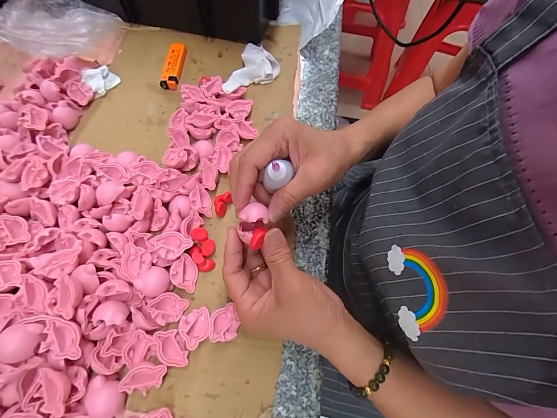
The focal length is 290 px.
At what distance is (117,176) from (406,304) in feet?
1.070

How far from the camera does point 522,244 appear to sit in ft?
0.533

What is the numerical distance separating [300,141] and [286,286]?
0.119m

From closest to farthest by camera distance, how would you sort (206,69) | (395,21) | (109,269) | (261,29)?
(109,269)
(206,69)
(261,29)
(395,21)

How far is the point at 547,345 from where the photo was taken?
146mm

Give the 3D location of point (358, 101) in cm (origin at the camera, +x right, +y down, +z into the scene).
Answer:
(40.1, -54.2, 144.1)

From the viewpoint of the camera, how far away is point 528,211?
161 millimetres

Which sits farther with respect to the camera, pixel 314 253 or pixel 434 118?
pixel 314 253

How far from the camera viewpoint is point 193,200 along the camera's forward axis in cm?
31.0

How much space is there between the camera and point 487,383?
6.63 inches

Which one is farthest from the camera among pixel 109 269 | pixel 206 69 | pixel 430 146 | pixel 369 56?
pixel 369 56

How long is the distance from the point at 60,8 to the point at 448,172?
56.7 centimetres

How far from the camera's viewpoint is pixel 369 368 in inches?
9.20

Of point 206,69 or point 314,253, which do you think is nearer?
point 314,253

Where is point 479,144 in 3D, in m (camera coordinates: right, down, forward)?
(0.135, -0.043, 0.193)

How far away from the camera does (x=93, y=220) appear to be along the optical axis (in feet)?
0.985

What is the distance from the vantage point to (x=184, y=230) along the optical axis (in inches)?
11.71

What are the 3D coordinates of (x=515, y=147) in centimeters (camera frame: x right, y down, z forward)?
(14.4, -3.7, 17.3)

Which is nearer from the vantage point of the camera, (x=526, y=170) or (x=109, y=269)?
(x=526, y=170)

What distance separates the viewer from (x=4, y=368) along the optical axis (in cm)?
22.1

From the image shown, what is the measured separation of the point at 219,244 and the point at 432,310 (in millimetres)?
213

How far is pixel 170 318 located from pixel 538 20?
358mm
